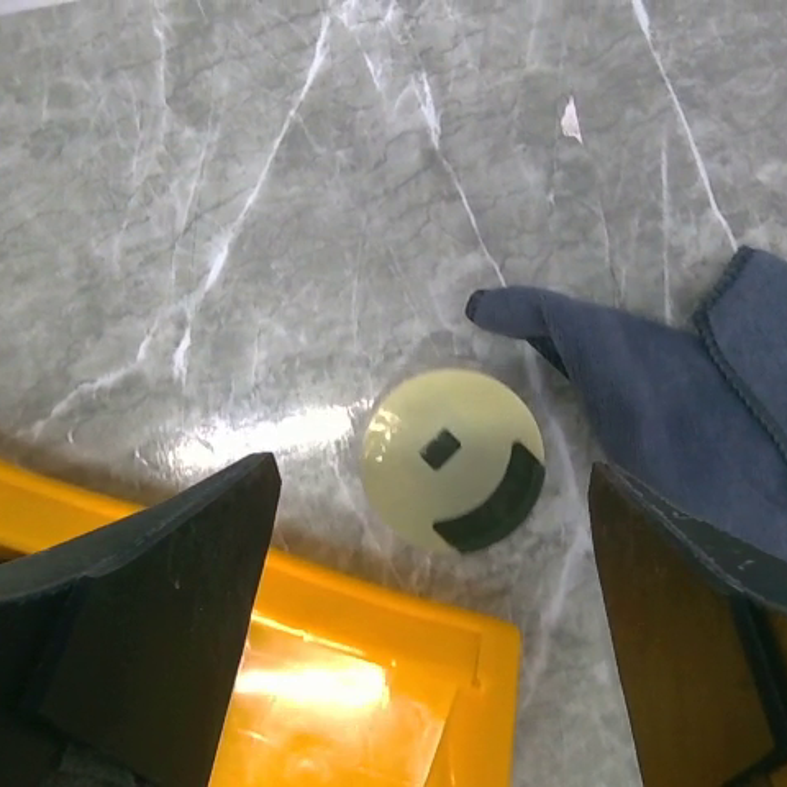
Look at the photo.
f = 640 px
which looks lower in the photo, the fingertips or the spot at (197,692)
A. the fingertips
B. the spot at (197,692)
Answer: B
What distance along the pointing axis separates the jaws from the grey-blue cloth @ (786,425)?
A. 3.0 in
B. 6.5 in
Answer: A
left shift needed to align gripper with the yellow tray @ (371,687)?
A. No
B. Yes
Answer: B
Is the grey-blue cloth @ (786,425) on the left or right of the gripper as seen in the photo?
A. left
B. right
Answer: B
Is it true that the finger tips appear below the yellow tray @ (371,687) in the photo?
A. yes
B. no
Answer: B
